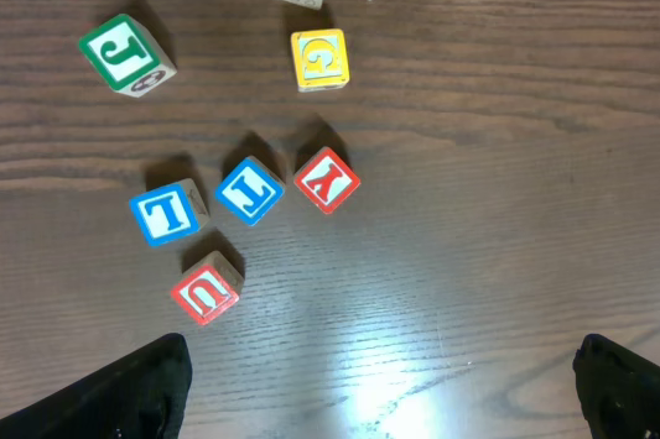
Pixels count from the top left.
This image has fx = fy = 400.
**Question:** sideways + vertical offset from gripper axis to the yellow block
In cm, please. Round it.
**Answer:** left 4, up 6

**Question:** Would the gripper still be short of the yellow block after advancing 10 cm in the direction it points? (yes/no)
**Answer:** Yes.

